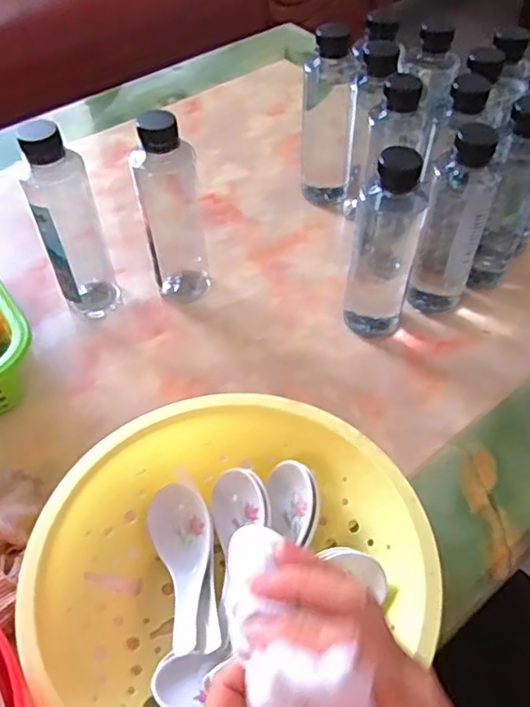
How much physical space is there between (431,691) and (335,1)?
1614 mm

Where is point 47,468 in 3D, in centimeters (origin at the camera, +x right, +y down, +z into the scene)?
(-17.0, 9.1, 46.7)

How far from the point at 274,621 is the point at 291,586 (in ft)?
0.058

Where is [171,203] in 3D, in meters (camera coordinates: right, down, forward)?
(-0.093, -0.151, 0.615)

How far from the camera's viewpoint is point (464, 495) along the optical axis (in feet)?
1.488

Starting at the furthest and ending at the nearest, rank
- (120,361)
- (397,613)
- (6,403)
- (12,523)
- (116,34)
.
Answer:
(116,34) → (120,361) → (6,403) → (12,523) → (397,613)

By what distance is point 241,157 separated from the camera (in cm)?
75.2

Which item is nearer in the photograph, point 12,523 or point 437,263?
point 12,523

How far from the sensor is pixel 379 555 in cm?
40.0

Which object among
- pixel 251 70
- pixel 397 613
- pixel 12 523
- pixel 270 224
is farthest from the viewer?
pixel 251 70

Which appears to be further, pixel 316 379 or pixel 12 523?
pixel 316 379

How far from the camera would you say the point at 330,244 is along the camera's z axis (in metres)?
0.655

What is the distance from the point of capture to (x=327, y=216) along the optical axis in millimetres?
683

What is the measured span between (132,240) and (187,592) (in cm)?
38.1

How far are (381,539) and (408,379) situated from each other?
0.170 m

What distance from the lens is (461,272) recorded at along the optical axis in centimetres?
56.1

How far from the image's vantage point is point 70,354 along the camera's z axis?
558mm

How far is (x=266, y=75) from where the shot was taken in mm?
914

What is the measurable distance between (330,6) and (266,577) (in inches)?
62.11

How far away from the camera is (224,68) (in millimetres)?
879

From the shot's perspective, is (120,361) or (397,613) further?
(120,361)

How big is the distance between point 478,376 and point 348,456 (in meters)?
0.173

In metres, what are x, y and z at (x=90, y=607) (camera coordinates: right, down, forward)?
(-0.116, 0.170, 0.391)
